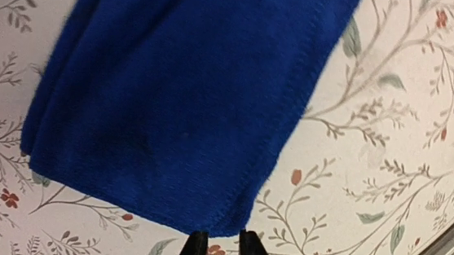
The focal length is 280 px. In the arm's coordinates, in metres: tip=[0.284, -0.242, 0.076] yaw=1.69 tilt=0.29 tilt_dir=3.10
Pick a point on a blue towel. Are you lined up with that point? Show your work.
Blue towel: at (211, 15)
Where the gripper would land: (218, 172)
Offset right in the picture ≈ -0.003 m
Offset up in the picture ≈ 0.089 m
Picture right, in the arm's axes = (cos(yaw), sin(yaw)) = (cos(1.69), sin(1.69)) = (-0.119, 0.993)
Picture up, in the arm's axes = (-sin(yaw), cos(yaw)) = (-0.993, -0.119)
Move = offset right · picture right + offset up · picture up = -0.003 · (-0.119, 0.993) + 0.089 · (-0.993, -0.119) = (-0.088, -0.014) m
New position = tip + move = (0.284, -0.242) + (-0.088, -0.014) = (0.196, -0.256) m
Length of the move = √((-0.088)² + (-0.014)²) = 0.089 m
Lined up (within 0.02 m)? 0.089 ≥ 0.02, so no
